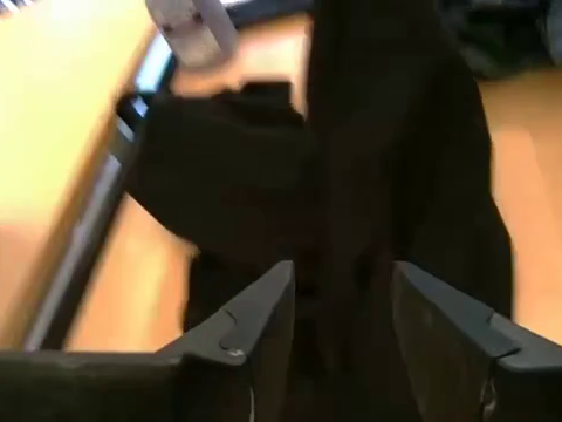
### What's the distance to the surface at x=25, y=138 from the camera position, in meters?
0.656 meters.

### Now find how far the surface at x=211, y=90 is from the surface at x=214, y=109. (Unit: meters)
0.198 meters.

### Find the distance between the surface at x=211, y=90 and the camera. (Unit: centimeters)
57.8 centimeters.

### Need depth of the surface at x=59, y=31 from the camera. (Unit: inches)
35.3 inches.

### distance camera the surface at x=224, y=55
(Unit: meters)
0.594 meters.

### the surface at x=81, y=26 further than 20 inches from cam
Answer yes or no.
Yes.

